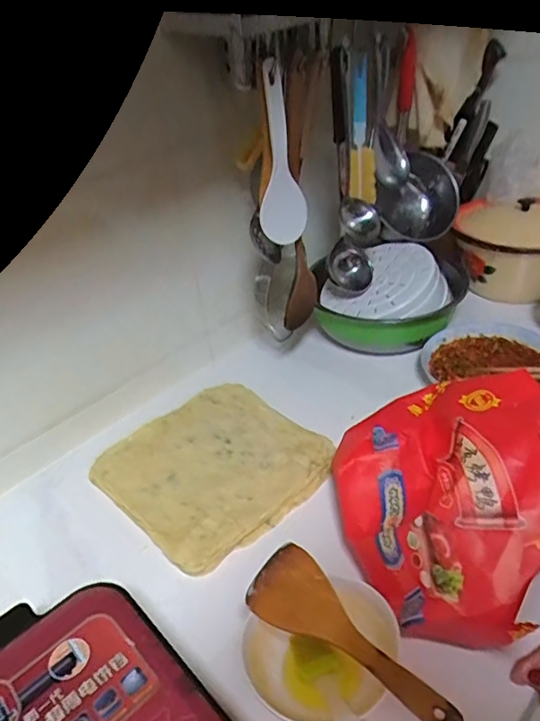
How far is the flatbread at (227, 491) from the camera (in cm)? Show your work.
Edges: (173, 565), (325, 436)
Real size ~ 26.7 cm
Size in the image = sqrt((325 - 173)**2 + (565 - 436)**2) = 199 px
Focal length ~ 550 px
Depth = focal length * real size / size in the image = 550 * 26.7 / 199 = 73.8 cm
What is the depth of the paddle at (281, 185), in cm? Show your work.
Edges: (278, 63), (277, 245)
Real size ~ 23.0 cm
Size in the image = sqrt((278 - 277)**2 + (245 - 63)**2) = 182 px
Depth = focal length * real size / size in the image = 550 * 23.0 / 182 = 69.5 cm
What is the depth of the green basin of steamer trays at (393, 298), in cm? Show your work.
Edges: (318, 293), (467, 292)
Real size ~ 25.3 cm
Size in the image = sqrt((467 - 318)**2 + (293 - 292)**2) = 149 px
Depth = focal length * real size / size in the image = 550 * 25.3 / 149 = 93.4 cm
